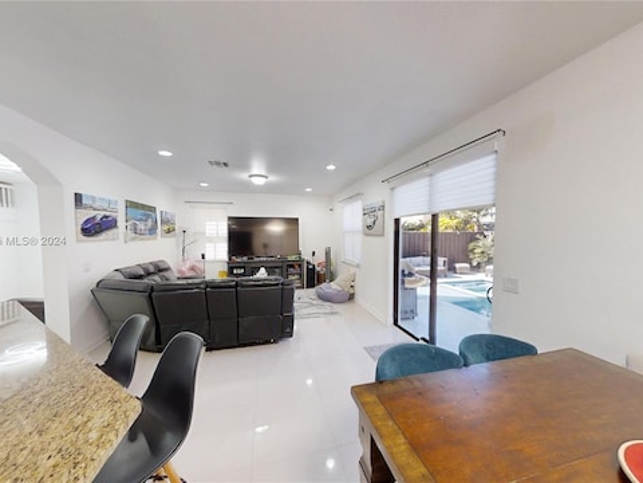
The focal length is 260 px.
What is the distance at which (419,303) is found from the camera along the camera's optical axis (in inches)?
161

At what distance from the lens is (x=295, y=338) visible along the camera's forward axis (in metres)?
3.57

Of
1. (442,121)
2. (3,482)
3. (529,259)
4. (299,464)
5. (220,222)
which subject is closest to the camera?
(3,482)

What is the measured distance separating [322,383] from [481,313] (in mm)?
2711

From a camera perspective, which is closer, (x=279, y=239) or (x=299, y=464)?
(x=299, y=464)

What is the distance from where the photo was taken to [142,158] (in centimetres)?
376

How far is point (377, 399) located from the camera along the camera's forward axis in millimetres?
1048

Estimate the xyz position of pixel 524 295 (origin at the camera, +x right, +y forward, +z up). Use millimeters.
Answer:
(1605, 2050, -429)

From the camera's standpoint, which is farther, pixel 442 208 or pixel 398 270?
pixel 398 270

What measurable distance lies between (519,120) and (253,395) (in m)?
3.19

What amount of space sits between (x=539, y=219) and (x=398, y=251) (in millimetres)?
2114

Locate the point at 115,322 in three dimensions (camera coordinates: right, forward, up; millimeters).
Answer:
(-2590, 3296, -1021)

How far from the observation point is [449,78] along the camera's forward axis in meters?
1.82

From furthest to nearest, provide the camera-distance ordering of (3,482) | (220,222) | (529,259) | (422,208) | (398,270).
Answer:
(220,222) > (398,270) > (422,208) > (529,259) > (3,482)

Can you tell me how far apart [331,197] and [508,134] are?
5149mm

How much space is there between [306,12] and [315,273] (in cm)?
580

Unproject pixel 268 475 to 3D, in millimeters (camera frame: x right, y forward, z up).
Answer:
(-321, 1584, -1420)

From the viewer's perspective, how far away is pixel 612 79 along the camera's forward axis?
150cm

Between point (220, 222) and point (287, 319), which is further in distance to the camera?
point (220, 222)

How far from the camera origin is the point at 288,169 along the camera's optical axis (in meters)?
4.28

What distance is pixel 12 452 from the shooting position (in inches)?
25.2

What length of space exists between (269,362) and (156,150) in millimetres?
3020

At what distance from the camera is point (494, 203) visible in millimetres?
2277
